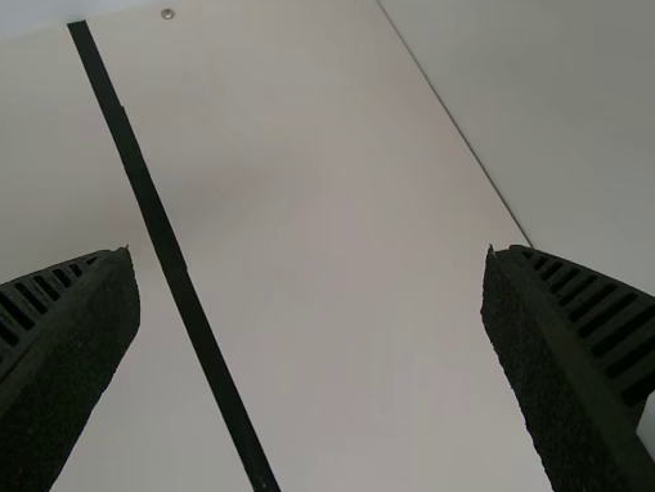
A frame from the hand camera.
distance camera the spot at x=516, y=378 Around 9.5 centimetres
distance camera the spot at x=514, y=81 Around 42.9 centimetres
distance camera the spot at x=166, y=123 Around 48.8 centimetres
distance camera the spot at x=546, y=286 Around 9.5 centimetres
distance camera the spot at x=290, y=348 Around 42.8 centimetres
distance camera the spot at x=425, y=32 Around 51.5 centimetres
